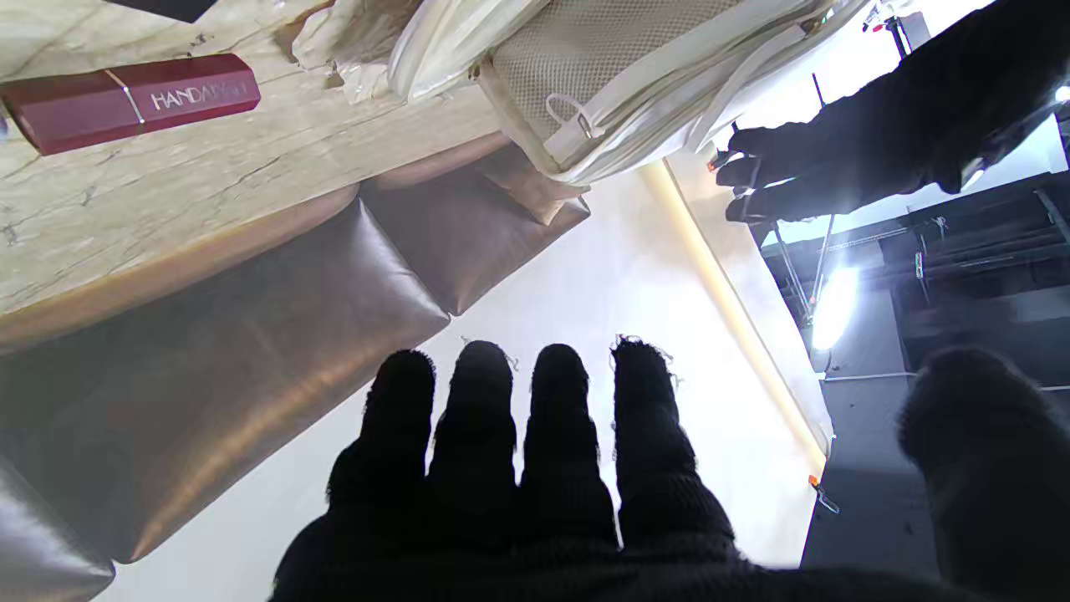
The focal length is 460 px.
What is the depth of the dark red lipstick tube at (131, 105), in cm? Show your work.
True size ≈ 2.6 cm
Edges: (126, 66), (135, 135)
Apparent size = sqrt((135 - 126)^2 + (135 - 66)^2) = 70 px
Depth = focal length * true size / apparent size = 460 * 2.6 / 70 = 17.1 cm
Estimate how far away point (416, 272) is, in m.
0.619
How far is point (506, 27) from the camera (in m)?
0.257
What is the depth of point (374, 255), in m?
0.587
